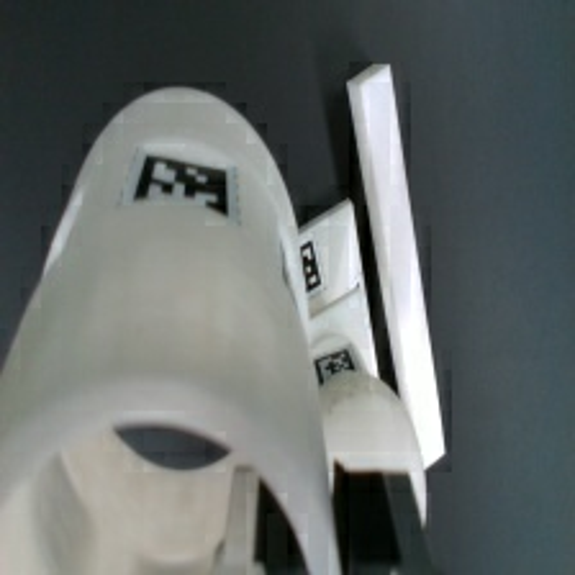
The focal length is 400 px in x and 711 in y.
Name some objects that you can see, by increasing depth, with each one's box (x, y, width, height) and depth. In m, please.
- small white curved part: [321, 372, 105, 152]; 0.174 m
- long white bar: [347, 64, 97, 403]; 0.255 m

